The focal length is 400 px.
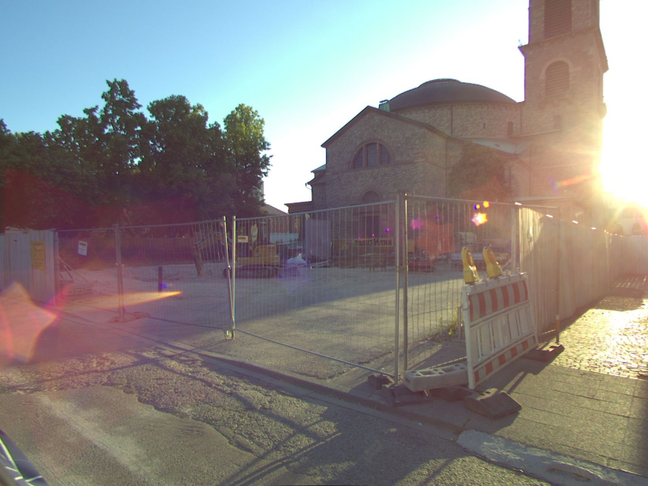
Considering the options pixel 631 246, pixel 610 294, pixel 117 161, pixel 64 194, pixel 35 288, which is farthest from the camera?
pixel 117 161

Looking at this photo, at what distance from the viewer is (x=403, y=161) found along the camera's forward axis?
171ft

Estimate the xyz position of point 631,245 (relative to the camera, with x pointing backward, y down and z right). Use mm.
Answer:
(-21773, 122, 16491)

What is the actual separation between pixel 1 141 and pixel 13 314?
89.7 ft

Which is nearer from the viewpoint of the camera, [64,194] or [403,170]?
[64,194]

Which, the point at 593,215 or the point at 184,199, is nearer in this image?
the point at 184,199

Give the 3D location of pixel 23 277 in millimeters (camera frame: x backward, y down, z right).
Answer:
(-12485, 1028, -9330)

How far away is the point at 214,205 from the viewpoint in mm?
37092

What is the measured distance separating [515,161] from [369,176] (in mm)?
18272

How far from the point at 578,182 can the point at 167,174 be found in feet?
166

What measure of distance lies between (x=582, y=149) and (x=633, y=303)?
51.4 m

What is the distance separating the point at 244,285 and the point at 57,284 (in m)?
5.80

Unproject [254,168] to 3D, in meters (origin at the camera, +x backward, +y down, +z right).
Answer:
(-62.06, -11.18, -10.72)

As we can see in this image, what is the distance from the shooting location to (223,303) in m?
9.80

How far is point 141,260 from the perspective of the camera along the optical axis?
33808 mm

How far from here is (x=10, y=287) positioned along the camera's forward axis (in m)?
13.4

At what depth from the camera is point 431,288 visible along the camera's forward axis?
1309 centimetres

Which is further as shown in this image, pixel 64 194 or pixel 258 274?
pixel 64 194

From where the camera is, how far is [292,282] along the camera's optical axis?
16.5 meters

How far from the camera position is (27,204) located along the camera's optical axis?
30.7 metres

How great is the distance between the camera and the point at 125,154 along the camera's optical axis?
32.1 metres

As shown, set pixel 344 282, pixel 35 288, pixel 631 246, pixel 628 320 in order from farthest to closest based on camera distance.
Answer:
pixel 631 246
pixel 344 282
pixel 35 288
pixel 628 320

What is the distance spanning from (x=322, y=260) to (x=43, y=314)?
20.4 m
